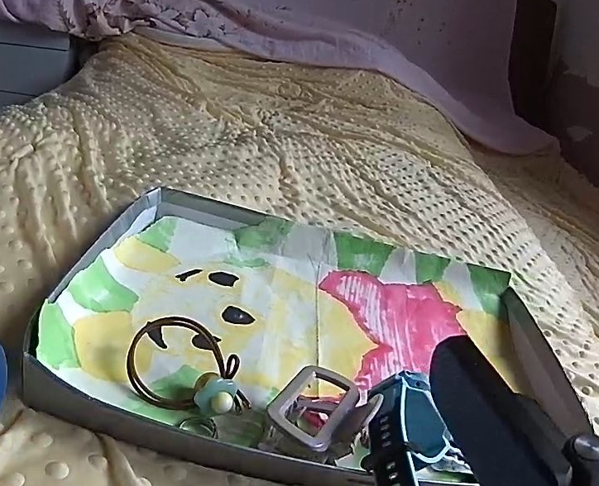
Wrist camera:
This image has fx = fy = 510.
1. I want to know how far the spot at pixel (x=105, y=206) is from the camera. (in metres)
0.414 metres
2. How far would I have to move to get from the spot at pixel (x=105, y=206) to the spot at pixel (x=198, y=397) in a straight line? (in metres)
0.217 metres
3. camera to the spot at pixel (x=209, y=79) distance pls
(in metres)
1.077 metres
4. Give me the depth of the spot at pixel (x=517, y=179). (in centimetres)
119.2 centimetres
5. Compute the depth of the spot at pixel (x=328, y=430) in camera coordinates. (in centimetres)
24.5 centimetres
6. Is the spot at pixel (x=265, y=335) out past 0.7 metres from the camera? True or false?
False
